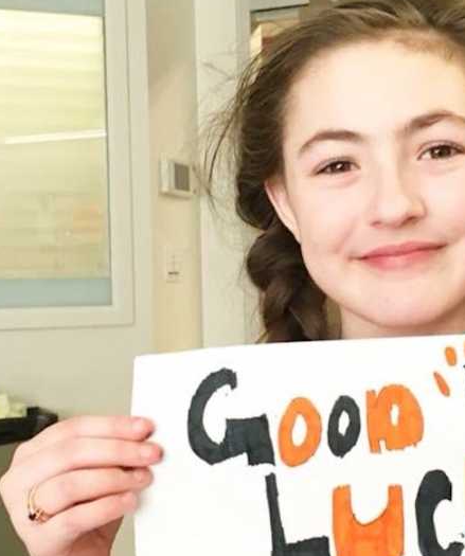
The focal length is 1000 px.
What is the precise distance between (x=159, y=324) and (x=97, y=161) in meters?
0.54

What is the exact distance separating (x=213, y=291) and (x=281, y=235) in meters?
2.39

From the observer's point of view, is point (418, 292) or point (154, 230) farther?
point (154, 230)

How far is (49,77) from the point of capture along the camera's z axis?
3079mm

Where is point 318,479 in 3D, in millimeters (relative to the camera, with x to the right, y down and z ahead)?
(59, 140, 684)

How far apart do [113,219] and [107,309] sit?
27 cm

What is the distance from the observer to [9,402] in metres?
2.86

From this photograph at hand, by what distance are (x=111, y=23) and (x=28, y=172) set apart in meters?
0.52

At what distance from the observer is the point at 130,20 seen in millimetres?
3129

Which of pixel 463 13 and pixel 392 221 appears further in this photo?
pixel 463 13

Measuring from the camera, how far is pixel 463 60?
888 millimetres

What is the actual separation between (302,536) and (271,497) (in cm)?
3

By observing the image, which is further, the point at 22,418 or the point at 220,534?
the point at 22,418

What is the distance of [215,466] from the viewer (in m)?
0.69

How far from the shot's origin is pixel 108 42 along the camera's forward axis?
123 inches

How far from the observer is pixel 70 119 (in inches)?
122

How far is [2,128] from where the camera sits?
303 cm

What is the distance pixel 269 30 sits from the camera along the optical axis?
134 inches

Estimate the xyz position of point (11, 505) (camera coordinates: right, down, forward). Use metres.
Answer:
(-0.16, 0.16, 0.73)

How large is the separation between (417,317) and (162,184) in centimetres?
244

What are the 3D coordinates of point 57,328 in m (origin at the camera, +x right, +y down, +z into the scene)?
(-0.52, 0.15, 3.04)

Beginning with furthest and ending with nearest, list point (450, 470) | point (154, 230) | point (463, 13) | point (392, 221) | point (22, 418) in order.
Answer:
1. point (154, 230)
2. point (22, 418)
3. point (463, 13)
4. point (392, 221)
5. point (450, 470)

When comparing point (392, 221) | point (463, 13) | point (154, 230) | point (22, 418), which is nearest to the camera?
point (392, 221)
